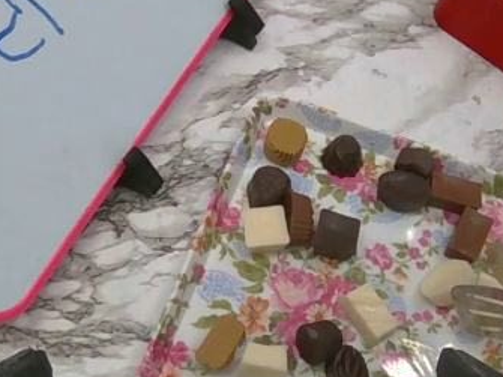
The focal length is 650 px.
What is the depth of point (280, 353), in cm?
36.7
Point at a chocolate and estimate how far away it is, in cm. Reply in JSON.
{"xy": [401, 190], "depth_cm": 43.1}
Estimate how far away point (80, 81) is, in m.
0.374
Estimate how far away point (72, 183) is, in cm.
37.5
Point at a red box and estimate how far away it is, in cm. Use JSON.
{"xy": [485, 17], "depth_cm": 49.7}
